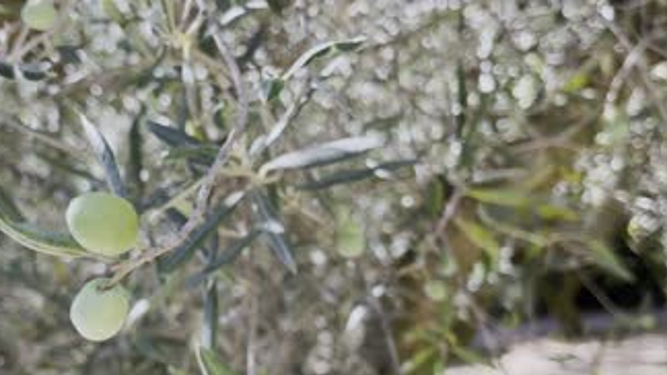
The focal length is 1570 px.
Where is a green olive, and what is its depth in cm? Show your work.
Position in the image: (103, 223)
Edges: (68, 207), (136, 240)
Size in pixels = √((136 − 68)² + (240 − 207)²) = 76 px
Physical size ≈ 1.9 cm
Distance = focal length × physical size / size in pixels = 1570 × 1.9 / 76 = 39.2 cm
